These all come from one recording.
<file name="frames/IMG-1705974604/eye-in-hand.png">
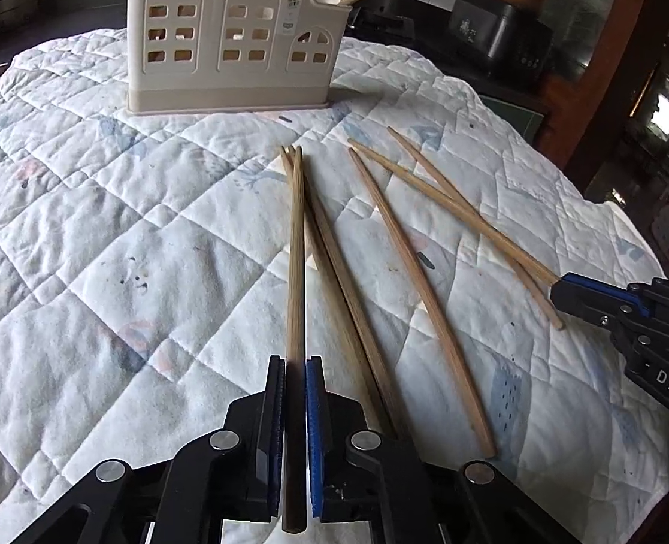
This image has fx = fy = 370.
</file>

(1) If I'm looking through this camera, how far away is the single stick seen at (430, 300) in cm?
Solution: 19.7 centimeters from the camera.
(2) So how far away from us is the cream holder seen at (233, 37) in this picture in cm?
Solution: It's 24.6 centimeters away.
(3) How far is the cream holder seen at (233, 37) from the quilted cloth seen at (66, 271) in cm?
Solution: About 21.9 centimeters.
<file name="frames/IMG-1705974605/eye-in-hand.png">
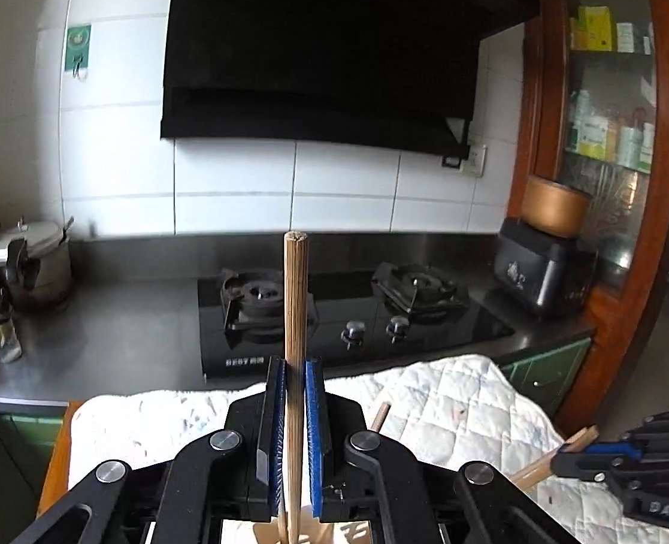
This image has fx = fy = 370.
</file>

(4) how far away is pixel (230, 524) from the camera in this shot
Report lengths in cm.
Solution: The camera is 33.3 centimeters from pixel (230, 524).
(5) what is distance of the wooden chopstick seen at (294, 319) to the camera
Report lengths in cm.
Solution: Around 11.9 centimeters.
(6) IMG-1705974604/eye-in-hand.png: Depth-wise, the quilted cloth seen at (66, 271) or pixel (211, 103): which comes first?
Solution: The quilted cloth seen at (66, 271), I think.
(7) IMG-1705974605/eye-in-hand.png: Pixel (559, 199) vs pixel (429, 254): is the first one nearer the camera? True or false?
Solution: True.
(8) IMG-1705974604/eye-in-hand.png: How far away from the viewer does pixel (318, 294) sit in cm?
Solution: Roughly 18.6 centimeters.
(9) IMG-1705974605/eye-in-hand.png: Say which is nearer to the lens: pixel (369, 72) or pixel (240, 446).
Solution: That would be pixel (240, 446).
